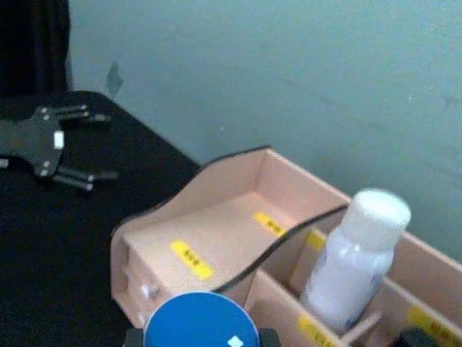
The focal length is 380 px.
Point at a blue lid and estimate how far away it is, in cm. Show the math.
Position in the image: (201, 339)
Endpoints: (143, 346), (258, 346)
Apparent size = 258 - 143 = 115 px
True size ≈ 4.6 cm
Depth = focal length × true size / apparent size = 380 × 4.6 / 115 = 15.2 cm
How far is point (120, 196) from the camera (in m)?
0.55
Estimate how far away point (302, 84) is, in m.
0.46
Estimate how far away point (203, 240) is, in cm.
35.8
